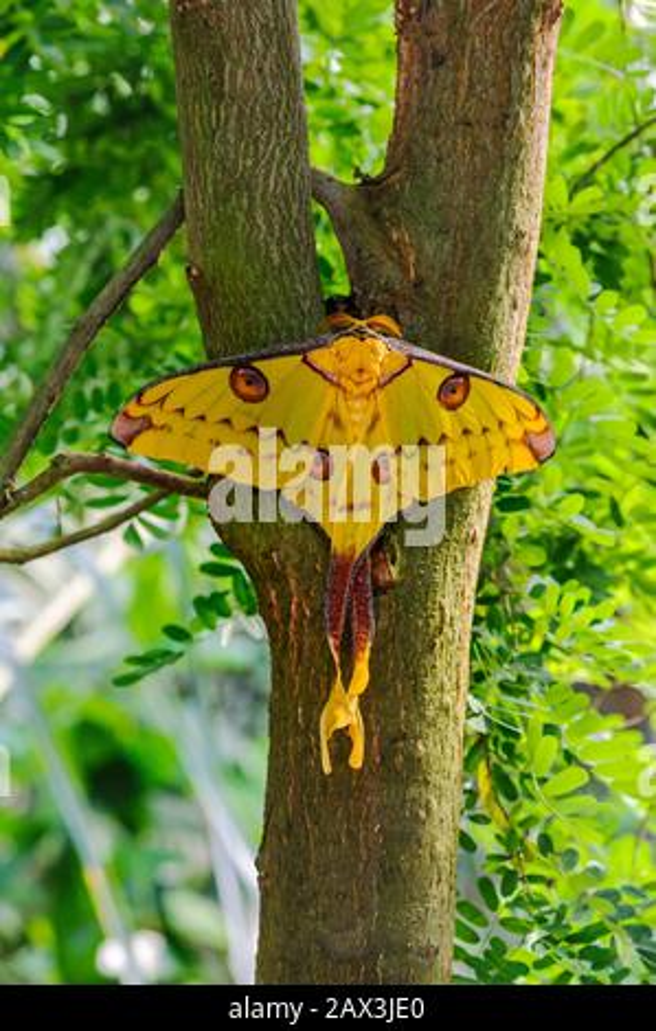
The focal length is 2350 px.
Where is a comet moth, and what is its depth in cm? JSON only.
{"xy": [341, 450], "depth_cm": 100.7}
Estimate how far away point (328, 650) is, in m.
0.989
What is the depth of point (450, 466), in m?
1.008
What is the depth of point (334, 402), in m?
1.001
